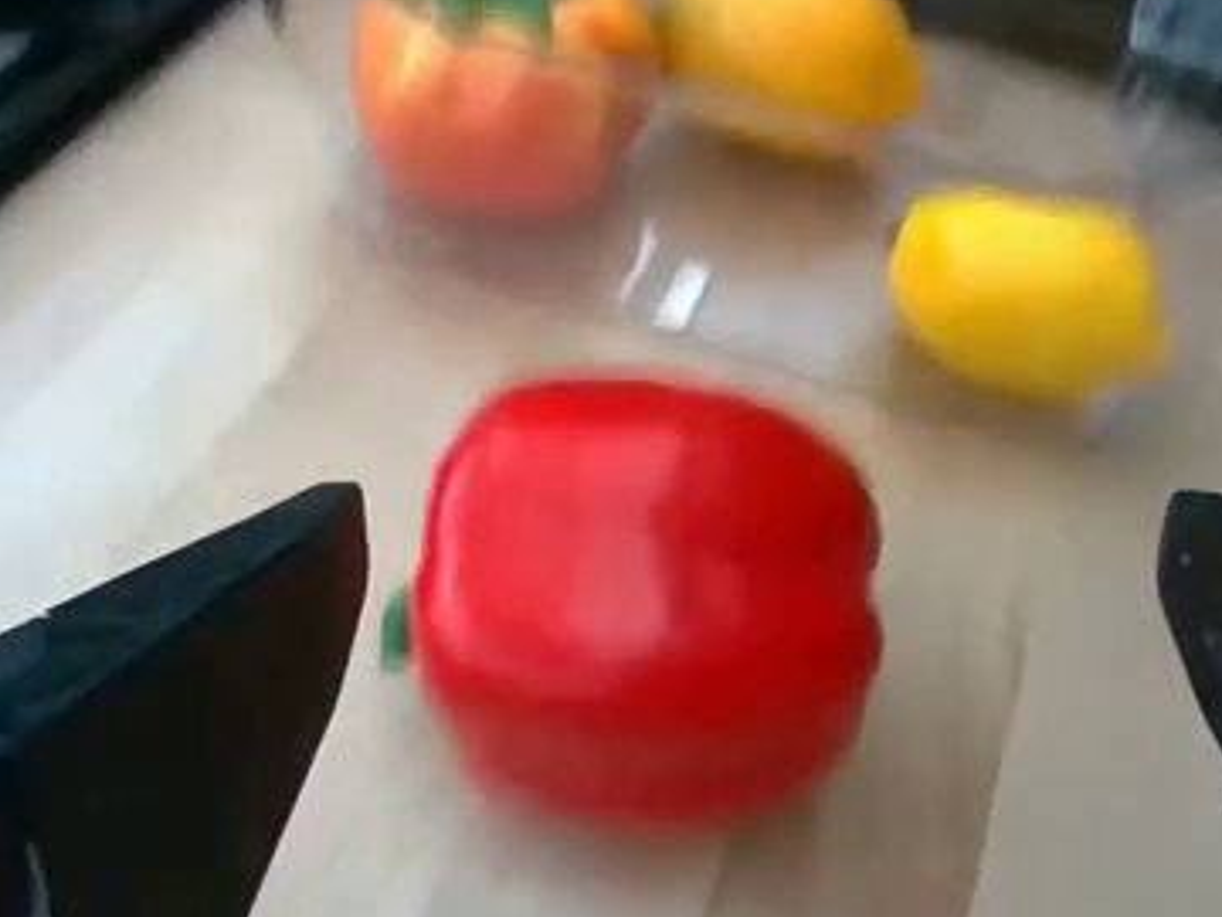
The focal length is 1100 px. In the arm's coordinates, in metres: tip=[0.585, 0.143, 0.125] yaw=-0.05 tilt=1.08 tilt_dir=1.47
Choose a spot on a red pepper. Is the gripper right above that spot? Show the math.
Red pepper: at (646, 592)
Spot straight below the gripper: (657, 903)
Gap right in the picture: about -0.007 m
Gap up in the picture: about 0.027 m
Picture right, in the arm's axes = (cos(yaw), sin(yaw)) = (cos(-0.05), sin(-0.05)) = (0.999, -0.050)
Picture up, in the arm's axes = (-sin(yaw), cos(yaw)) = (0.050, 0.999)
Move = gap right * picture right + gap up * picture up = -0.007 * (0.999, -0.050) + 0.027 * (0.050, 0.999) = (-0.006, 0.027) m
Target = tip + move = (0.585, 0.143) + (-0.006, 0.027) = (0.579, 0.170) m
Length of the move = sqrt((-0.006)^2 + 0.027^2) = 0.028 m
Lined up (within 0.02 m)? 0.028 >= 0.02, so no
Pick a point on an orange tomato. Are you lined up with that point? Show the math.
Orange tomato: at (493, 69)
Spot straight below the gripper: (657, 903)
Gap right in the picture: about -0.043 m
Gap up in the picture: about 0.164 m
Picture right, in the arm's axes = (cos(yaw), sin(yaw)) = (cos(-0.05), sin(-0.05)) = (0.999, -0.050)
Picture up, in the arm's axes = (-sin(yaw), cos(yaw)) = (0.050, 0.999)
Move = gap right * picture right + gap up * picture up = -0.043 * (0.999, -0.050) + 0.164 * (0.050, 0.999) = (-0.035, 0.166) m
Target = tip + move = (0.585, 0.143) + (-0.035, 0.166) = (0.550, 0.309) m
Length of the move = sqrt((-0.035)^2 + 0.166^2) = 0.170 m
Lined up (within 0.02 m)? 0.170 >= 0.02, so no
